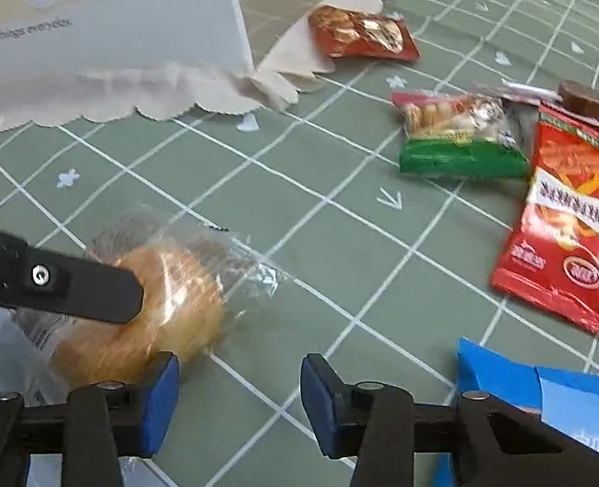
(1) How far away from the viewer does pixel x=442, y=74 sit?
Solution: The depth is 32 cm.
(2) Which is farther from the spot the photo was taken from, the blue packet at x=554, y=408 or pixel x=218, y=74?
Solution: I'd go with pixel x=218, y=74.
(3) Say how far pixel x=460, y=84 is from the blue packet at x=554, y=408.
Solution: Roughly 23 cm in a straight line.
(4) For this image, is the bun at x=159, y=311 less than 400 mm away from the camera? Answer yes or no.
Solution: Yes
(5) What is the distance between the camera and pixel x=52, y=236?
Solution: That's 22 cm.
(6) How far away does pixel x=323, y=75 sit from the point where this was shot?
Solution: It's about 31 cm away.
